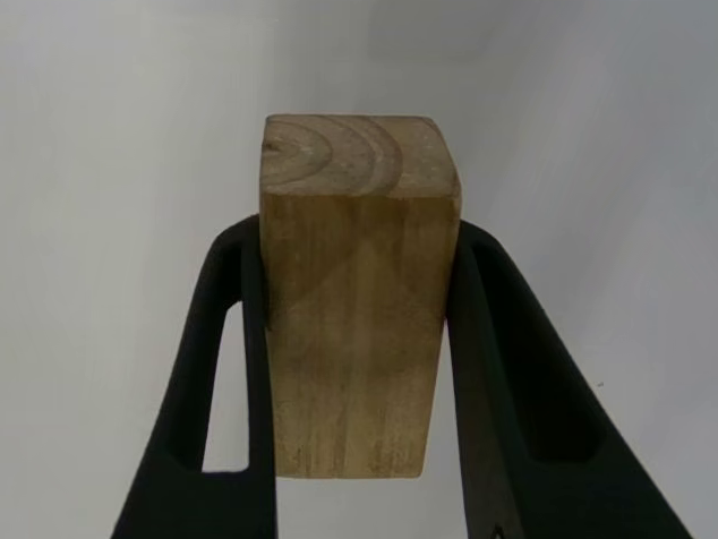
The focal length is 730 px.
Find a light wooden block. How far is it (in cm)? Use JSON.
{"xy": [358, 171], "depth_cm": 10.6}
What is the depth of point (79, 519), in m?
0.289
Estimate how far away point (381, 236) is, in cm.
10.4
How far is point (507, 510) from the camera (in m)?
0.074
